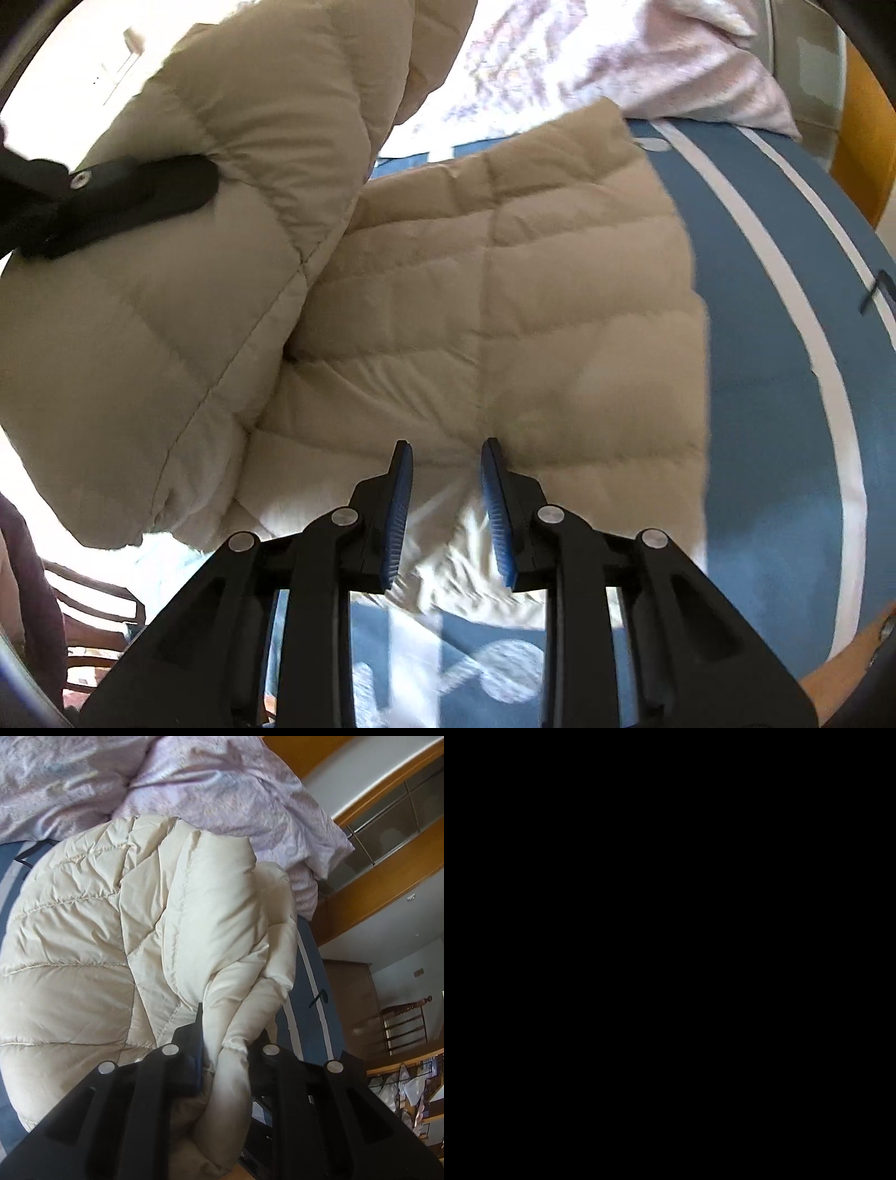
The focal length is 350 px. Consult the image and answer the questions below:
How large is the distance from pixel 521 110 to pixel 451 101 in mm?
76

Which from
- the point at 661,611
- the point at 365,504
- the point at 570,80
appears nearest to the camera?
the point at 661,611

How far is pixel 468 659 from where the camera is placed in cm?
12.0

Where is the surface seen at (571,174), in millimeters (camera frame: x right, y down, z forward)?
(75, -116, 178)

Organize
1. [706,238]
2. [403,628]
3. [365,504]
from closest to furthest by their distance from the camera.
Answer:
[365,504]
[403,628]
[706,238]

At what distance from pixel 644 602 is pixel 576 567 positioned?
0.018 meters

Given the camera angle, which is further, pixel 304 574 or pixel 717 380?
pixel 717 380

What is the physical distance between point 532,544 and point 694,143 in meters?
0.381

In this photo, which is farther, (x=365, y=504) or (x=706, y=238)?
(x=706, y=238)

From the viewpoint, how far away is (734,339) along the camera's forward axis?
146 mm

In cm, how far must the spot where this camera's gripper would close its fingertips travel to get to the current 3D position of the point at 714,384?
14.1

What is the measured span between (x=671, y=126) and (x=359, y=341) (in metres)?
0.383

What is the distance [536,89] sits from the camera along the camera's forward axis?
10.16 inches

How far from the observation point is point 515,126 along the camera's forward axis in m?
0.295

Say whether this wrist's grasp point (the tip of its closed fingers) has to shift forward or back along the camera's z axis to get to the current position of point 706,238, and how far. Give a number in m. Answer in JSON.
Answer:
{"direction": "forward", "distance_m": 0.050}

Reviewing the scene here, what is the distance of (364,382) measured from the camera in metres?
0.168

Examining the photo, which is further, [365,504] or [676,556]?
[365,504]

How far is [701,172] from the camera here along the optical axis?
0.205 metres

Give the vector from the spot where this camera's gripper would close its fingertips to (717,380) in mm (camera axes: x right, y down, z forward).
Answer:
(141, -29, 12)

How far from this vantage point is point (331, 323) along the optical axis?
187 mm

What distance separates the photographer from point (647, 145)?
0.787 feet

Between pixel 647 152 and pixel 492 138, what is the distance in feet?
0.534

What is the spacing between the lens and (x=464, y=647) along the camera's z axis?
4.88 inches

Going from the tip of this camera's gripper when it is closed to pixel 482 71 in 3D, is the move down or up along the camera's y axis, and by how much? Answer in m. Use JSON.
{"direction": "up", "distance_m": 0.332}

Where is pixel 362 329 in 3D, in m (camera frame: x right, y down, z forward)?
(-0.045, -0.020, 0.179)

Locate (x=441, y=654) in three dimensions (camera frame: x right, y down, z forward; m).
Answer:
(-0.003, 0.141, 0.125)

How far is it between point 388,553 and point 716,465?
0.504ft
